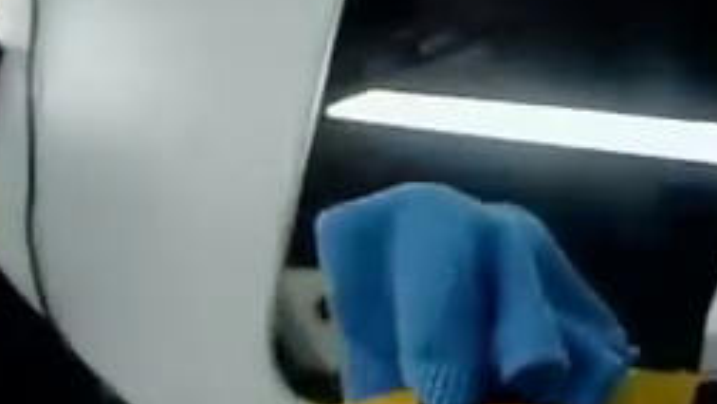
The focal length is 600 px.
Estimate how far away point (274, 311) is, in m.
0.17
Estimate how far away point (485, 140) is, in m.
0.14
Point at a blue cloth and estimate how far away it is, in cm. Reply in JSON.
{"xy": [462, 305], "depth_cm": 10.8}
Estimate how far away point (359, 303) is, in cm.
12.1
